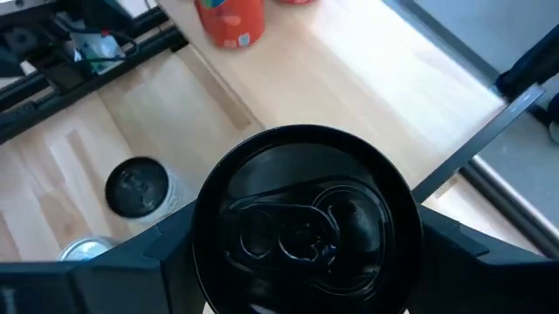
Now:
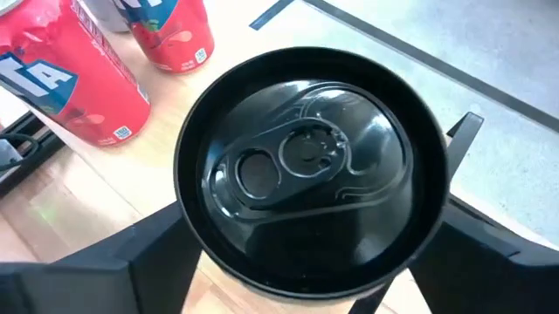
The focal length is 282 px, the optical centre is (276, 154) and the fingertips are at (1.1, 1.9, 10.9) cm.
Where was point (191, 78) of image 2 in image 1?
[299, 11]
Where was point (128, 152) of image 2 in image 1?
[241, 58]
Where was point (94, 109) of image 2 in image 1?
[238, 12]
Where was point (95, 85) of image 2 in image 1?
out of view
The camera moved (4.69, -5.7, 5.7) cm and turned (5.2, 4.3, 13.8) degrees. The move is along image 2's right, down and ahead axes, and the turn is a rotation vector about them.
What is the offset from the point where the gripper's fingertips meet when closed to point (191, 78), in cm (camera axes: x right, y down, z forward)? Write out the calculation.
Same point in image 1: (299, 11)
Lens distortion: small
With the camera's turn undone = (299, 11) rotated by (-5.2, -4.3, -13.8) degrees = (247, 43)
Disparity in x = 247 − 191 = 56 px
Pixels from centre = 247 − 276 = -29 px
Depth = (focal length × move right − pixels from centre × move ahead) ÷ disparity = (282 × 4.69 − (-29) × 5.7) ÷ 56 = (1322.58 − (-165.3)) ÷ 56 = 1487.88 ÷ 56 = 26.6 cm
Right of the camera = (x − centre x) × depth ÷ focal length = (191 − 276) × 26.6 ÷ 282 = -8.0 cm
Down from the camera = (y − centre y) × depth ÷ focal length = (78 − 154) × 26.6 ÷ 282 = -7.2 cm
Offset = (right, down, depth) − fingertips = (-8.0, -7.2, 26.6) − (1.1, 1.9, 10.9) = (-9.1, -9.1, 15.7) cm
Is that point where the fingertips would close? no
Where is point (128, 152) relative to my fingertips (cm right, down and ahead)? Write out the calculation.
Same point in image 1: (241, 58)
Lens distortion: small
With the camera's turn undone = (241, 58) rotated by (-5.2, -4.3, -13.8) degrees = (202, 98)
Disparity in x = 202 − 128 = 74 px
Pixels from centre = 202 − 276 = -74 px
Depth = (focal length × move right − pixels from centre × move ahead) ÷ disparity = (282 × 4.69 − (-74) × 5.7) ÷ 74 = (1322.58 − (-421.8)) ÷ 74 = 1744.38 ÷ 74 = 23.6 cm
Right of the camera = (x − centre x) × depth ÷ focal length = (128 − 276) × 23.6 ÷ 282 = -12.4 cm
Down from the camera = (y − centre y) × depth ÷ focal length = (152 − 154) × 23.6 ÷ 282 = -0.2 cm
Offset = (right, down, depth) − fingertips = (-12.4, -0.2, 23.6) − (1.1, 1.9, 10.9) = (-13.5, -2.1, 12.7) cm
Is that point where the fingertips would close? no
